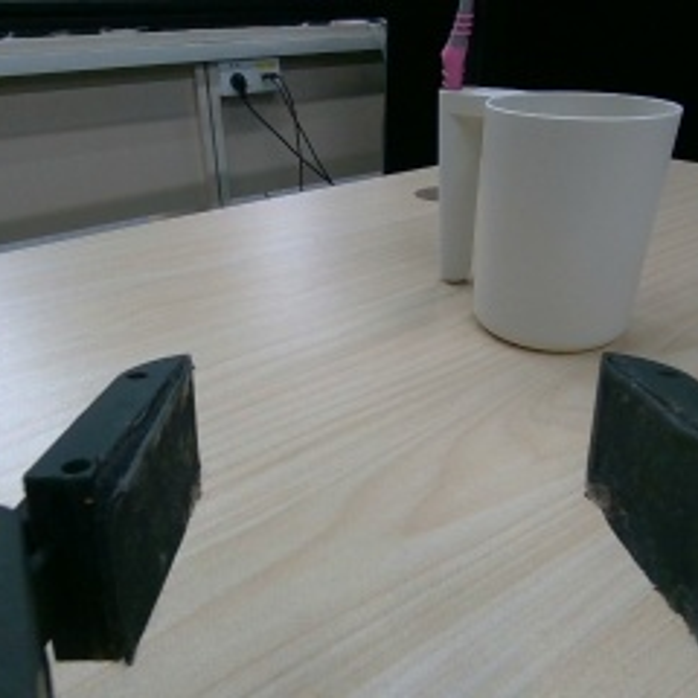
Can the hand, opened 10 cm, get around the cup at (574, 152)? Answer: Yep
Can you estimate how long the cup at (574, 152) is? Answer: Approx. 11.8 cm
